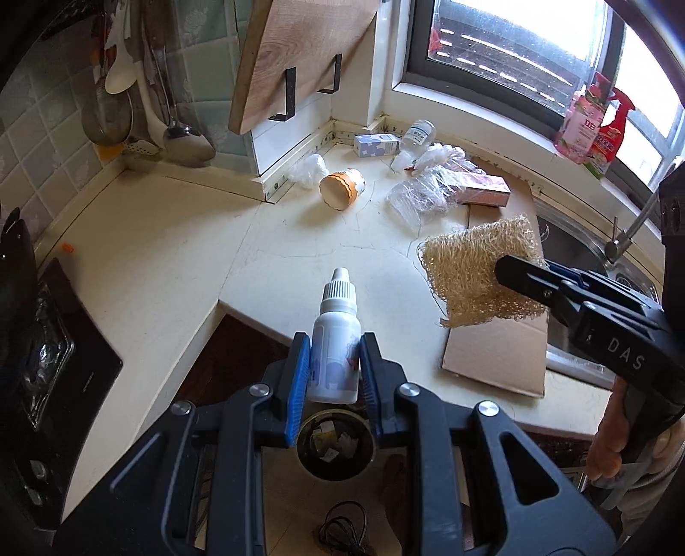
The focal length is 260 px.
The range from the camera to the cream countertop near column 171, row 239 is 383 millimetres.
Between the orange paper cup near column 341, row 193 and the trash bin near column 332, row 445, the one that lies farther from the camera is the trash bin.
Seen from the camera, the small white dropper bottle near column 336, row 342 lies at a depth of 114 millimetres.
